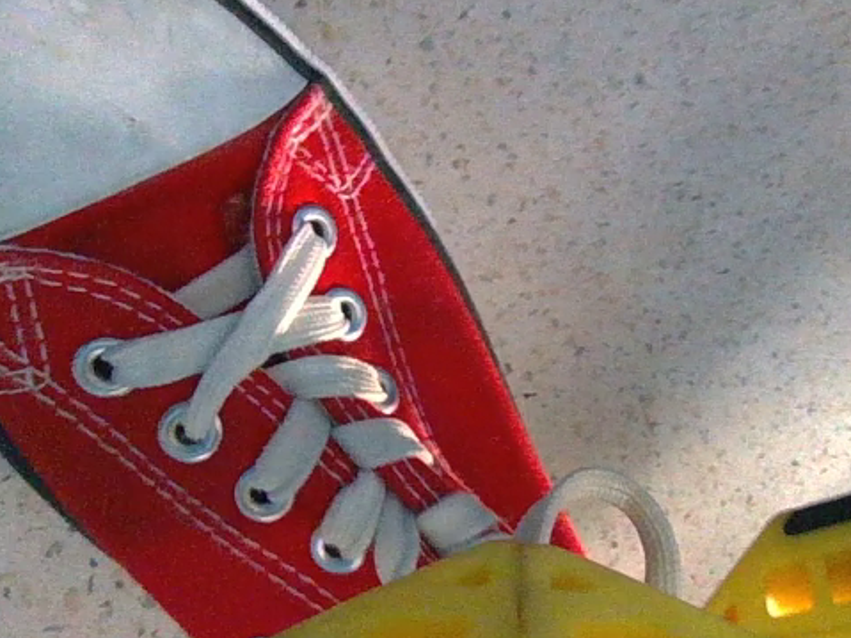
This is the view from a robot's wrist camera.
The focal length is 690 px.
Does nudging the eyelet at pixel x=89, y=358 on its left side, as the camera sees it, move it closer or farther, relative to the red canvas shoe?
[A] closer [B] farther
A
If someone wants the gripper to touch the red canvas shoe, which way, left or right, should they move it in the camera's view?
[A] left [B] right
A
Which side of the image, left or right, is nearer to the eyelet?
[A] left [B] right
A
